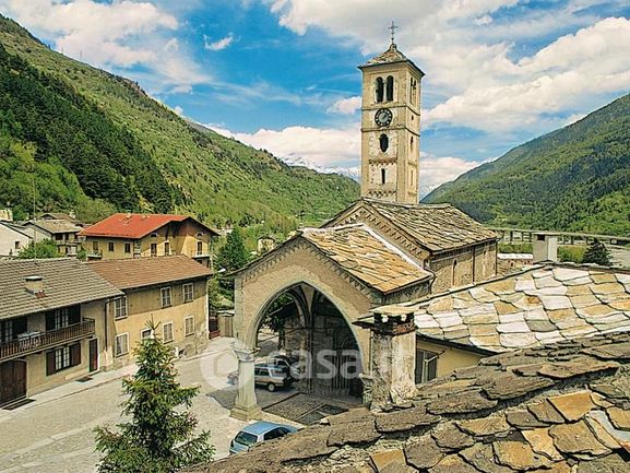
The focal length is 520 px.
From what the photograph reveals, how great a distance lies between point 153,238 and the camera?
53.2 m

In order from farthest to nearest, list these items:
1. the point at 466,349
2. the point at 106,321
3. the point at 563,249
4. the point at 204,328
the point at 563,249, the point at 204,328, the point at 106,321, the point at 466,349

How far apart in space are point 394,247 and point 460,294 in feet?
27.4

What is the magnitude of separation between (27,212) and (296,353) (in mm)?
61428

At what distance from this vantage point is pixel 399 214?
24689mm

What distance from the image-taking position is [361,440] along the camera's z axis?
4.59 metres

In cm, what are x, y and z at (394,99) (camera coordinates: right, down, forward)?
(595, -1021, 3903)

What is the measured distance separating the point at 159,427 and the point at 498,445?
11.6m

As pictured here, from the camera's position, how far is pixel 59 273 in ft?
94.0

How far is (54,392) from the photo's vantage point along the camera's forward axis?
2563 centimetres

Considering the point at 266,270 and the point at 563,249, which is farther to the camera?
the point at 563,249

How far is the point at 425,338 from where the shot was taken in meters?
13.0

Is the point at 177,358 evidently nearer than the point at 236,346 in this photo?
No

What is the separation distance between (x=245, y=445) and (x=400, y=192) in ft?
80.8

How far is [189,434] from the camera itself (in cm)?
1447

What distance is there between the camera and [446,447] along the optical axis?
423 cm

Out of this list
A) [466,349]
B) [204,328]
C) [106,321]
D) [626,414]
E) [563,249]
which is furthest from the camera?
[563,249]

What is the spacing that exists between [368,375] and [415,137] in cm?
2833

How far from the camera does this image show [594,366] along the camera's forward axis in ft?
15.3

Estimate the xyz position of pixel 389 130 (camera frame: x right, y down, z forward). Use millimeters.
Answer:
(5569, -7955, 39175)

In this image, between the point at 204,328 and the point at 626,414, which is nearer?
the point at 626,414

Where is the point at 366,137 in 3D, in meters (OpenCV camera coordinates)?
(3.95, -7.67, 40.21)

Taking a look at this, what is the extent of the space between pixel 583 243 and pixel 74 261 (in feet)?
175
